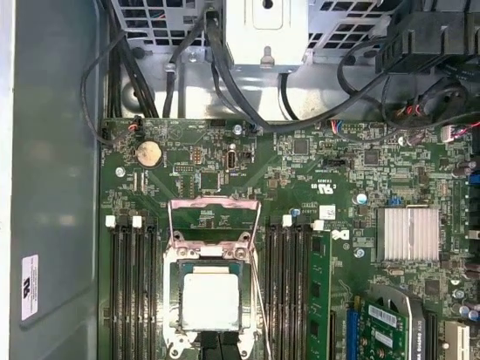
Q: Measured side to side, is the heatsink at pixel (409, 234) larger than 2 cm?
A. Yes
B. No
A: A
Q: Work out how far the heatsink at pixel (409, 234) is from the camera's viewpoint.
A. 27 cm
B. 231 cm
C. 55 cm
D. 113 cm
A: A
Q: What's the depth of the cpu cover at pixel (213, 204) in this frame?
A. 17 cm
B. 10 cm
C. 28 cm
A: C
